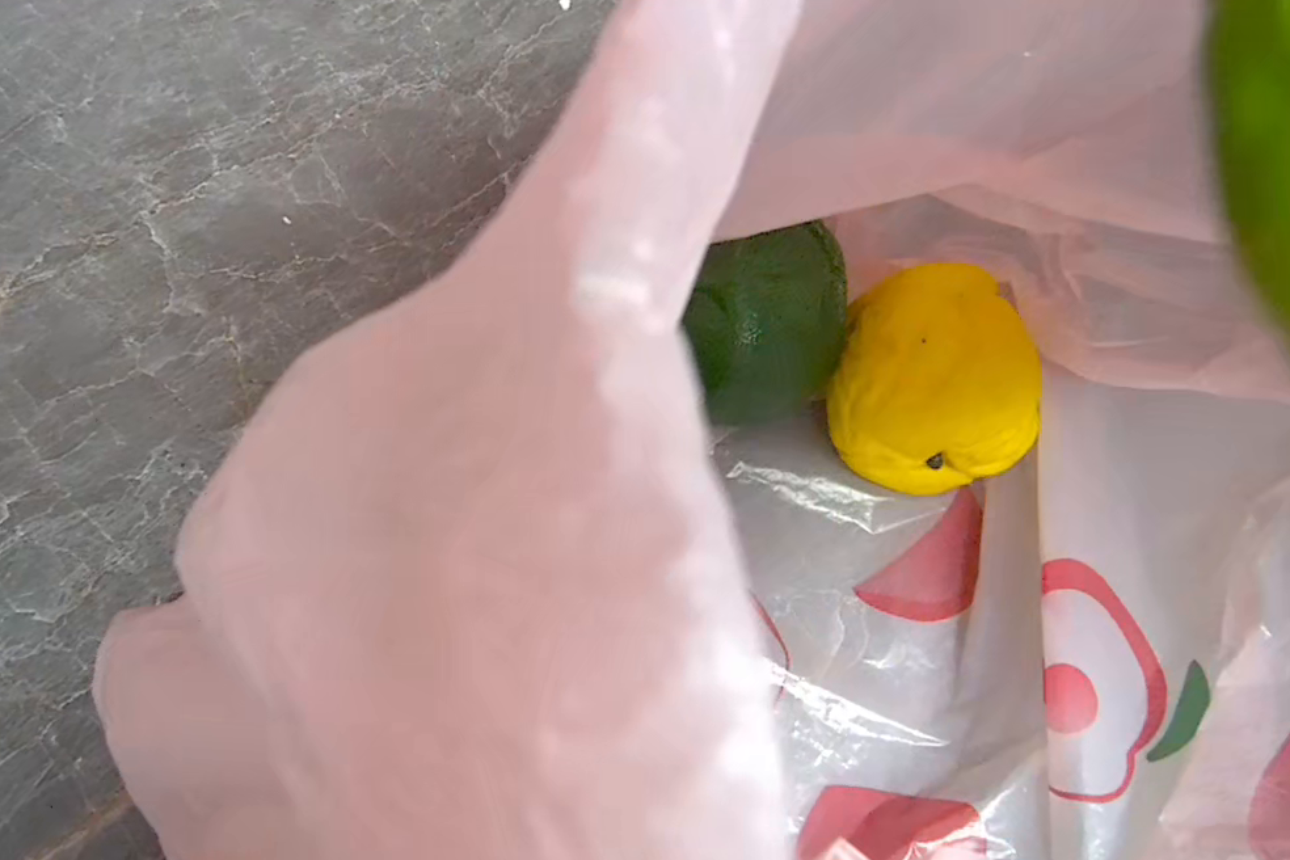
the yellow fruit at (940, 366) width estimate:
0.064 m
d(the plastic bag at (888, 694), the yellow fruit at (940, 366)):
0.101 m
